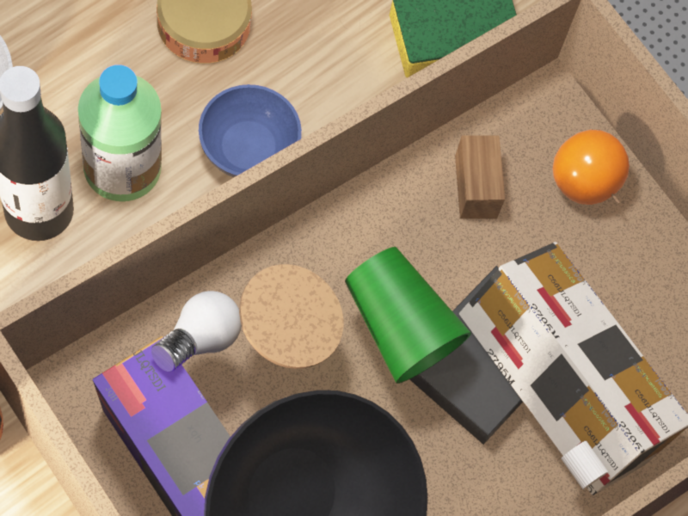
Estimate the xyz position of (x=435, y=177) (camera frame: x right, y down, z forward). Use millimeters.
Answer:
(81, -71, 1648)

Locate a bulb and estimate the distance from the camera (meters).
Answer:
(199, 330), 1.452 meters

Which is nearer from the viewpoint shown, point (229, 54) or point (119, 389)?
point (119, 389)

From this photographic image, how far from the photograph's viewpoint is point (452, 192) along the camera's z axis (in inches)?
64.74

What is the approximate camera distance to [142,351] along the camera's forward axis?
4.805ft

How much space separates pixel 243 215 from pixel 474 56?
9.29 inches

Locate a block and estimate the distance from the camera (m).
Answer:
(479, 176), 1.607 m

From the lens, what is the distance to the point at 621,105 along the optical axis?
164.7cm

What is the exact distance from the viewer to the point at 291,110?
64.05 inches

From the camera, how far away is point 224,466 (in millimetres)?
1393

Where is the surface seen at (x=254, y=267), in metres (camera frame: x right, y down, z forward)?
(-0.077, 0.009, 1.600)

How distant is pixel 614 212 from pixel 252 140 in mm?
328

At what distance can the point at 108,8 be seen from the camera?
1.688 meters

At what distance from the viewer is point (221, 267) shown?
159.8cm

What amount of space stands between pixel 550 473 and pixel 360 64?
16.24 inches

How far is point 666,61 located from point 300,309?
4.693 ft

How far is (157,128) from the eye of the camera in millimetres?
1534

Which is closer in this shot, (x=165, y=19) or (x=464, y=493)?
(x=464, y=493)

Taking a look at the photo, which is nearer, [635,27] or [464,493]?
[464,493]
